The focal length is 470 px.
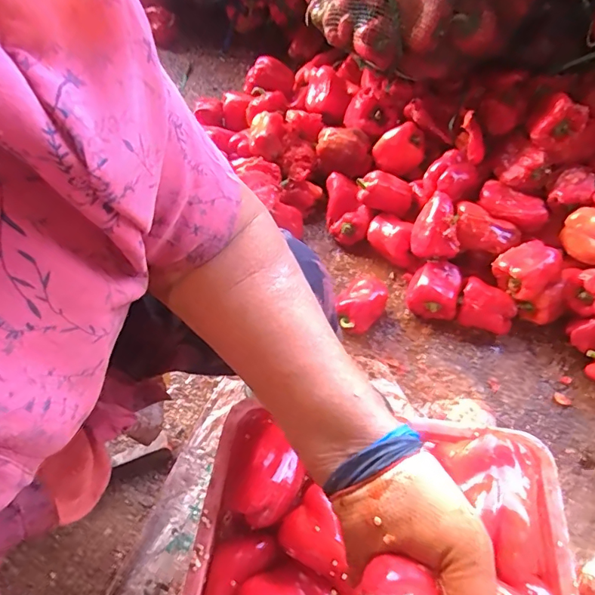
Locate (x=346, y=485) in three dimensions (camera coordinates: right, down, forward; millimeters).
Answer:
(31, 117, 290)

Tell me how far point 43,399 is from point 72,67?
0.160 meters

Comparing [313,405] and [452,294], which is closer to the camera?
[313,405]

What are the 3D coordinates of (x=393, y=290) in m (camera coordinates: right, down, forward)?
(0.186, -0.014, 0.918)

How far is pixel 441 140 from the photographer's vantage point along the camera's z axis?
94.4 cm

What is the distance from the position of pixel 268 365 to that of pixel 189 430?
1.791 ft

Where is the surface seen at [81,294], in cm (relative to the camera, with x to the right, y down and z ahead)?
(-11.1, -0.2, 24.0)

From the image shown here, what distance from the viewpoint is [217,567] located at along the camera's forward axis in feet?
1.487

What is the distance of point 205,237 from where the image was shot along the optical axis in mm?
302

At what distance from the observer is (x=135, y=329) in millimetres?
417

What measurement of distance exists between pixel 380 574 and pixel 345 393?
0.102 meters

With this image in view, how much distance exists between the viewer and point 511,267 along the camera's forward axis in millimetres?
809

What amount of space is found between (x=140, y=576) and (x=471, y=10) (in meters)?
1.039

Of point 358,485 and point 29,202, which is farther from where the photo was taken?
point 358,485

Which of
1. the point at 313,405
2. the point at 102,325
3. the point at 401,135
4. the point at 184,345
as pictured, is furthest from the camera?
the point at 401,135

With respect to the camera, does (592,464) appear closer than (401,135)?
Yes

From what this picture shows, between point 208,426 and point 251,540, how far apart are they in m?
0.332

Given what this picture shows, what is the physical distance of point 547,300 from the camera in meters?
0.838

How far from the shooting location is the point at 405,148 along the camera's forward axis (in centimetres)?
92.5

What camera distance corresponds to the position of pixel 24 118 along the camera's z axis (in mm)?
153

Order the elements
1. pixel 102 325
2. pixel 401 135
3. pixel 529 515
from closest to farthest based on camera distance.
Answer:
pixel 102 325
pixel 529 515
pixel 401 135

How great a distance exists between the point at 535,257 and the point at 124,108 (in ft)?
2.562

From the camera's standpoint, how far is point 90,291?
9.65 inches
